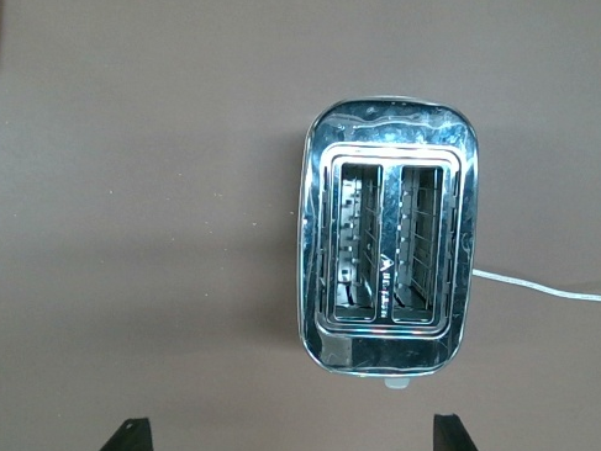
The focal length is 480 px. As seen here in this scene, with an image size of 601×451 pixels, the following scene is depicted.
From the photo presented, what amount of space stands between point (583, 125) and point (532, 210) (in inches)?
4.65

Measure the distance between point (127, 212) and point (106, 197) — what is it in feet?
0.102

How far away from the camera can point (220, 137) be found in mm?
590

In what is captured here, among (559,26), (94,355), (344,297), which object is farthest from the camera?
(94,355)

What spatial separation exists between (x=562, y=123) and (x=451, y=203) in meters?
0.262

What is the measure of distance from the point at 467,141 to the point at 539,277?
0.279m

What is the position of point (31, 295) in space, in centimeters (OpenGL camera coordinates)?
(-34.0, -8.9, -61.4)

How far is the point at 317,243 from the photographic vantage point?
417mm

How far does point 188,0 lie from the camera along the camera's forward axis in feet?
1.900

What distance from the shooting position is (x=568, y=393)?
1.946ft

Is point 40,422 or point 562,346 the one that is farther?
point 40,422

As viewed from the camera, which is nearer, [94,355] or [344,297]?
[344,297]

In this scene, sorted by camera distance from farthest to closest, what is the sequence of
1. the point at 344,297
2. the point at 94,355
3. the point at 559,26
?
the point at 94,355, the point at 559,26, the point at 344,297

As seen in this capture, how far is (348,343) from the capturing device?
16.73 inches

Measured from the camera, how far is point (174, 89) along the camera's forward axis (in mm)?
588

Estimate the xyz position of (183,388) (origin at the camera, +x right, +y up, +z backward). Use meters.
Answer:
(-0.152, -0.213, -0.617)

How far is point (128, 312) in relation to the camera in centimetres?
61.2

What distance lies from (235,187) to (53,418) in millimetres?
388

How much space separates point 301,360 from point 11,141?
1.468 ft

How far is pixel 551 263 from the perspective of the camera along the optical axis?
1.908 feet

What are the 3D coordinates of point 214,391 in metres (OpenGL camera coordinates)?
(-0.112, -0.216, -0.615)

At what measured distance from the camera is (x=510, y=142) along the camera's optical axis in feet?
1.879
